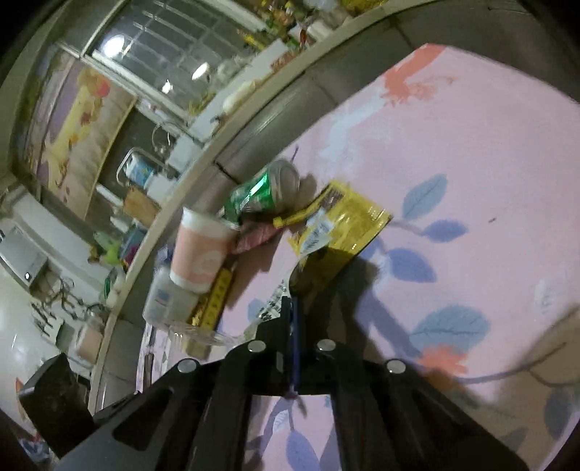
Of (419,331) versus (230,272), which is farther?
(230,272)

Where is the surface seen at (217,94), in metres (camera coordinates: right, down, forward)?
(-0.374, -0.770, 0.876)

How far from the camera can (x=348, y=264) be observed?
0.16 m

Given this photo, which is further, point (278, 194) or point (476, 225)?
point (278, 194)

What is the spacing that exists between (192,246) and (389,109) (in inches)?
10.83

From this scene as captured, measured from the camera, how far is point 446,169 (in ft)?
0.41

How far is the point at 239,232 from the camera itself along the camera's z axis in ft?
0.78

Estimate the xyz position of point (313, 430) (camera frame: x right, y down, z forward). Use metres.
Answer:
(0.014, 0.119, 0.105)

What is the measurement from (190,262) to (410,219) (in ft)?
0.67

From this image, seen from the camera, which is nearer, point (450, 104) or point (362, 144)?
point (450, 104)

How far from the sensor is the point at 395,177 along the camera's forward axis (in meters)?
0.16

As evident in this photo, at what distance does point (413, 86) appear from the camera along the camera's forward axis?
0.642 feet

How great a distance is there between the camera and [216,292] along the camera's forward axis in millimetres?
261

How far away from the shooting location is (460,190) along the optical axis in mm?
110

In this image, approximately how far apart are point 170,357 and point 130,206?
1.19 metres

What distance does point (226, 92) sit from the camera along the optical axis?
862 millimetres

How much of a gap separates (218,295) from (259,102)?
0.52 metres
